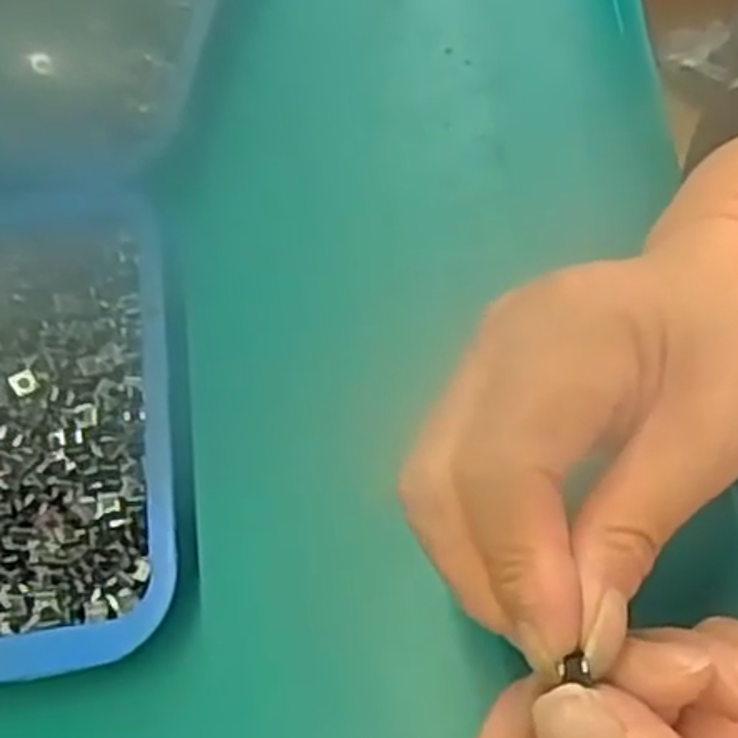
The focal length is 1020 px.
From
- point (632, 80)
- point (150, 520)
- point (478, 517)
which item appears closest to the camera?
point (478, 517)

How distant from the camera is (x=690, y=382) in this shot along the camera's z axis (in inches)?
8.31

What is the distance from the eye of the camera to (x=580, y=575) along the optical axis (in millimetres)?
198

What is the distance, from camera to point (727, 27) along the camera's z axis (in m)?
1.143

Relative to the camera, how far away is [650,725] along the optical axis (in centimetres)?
19.1

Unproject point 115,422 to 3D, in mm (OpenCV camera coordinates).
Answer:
(-75, 17, 325)

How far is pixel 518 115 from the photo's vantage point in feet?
1.208

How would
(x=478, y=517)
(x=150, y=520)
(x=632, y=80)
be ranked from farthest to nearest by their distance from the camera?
(x=632, y=80)
(x=150, y=520)
(x=478, y=517)

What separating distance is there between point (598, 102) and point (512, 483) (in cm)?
21.8

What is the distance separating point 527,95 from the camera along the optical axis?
369mm

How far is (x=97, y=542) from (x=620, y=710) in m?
0.177

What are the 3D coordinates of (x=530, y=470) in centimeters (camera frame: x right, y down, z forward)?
(3.1, 1.9, 18.9)

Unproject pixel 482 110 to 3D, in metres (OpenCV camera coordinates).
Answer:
(0.042, -0.091, 0.370)

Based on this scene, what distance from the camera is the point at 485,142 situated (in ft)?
1.211

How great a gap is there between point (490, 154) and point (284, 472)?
135mm

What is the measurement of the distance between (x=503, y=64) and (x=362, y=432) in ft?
0.470

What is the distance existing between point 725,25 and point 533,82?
2.935 ft

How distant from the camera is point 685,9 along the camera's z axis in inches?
44.64

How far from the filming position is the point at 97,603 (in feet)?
1.013

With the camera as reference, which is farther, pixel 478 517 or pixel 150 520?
pixel 150 520

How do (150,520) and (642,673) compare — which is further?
(150,520)

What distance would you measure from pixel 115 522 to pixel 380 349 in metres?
0.108

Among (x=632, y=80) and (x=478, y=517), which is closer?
(x=478, y=517)
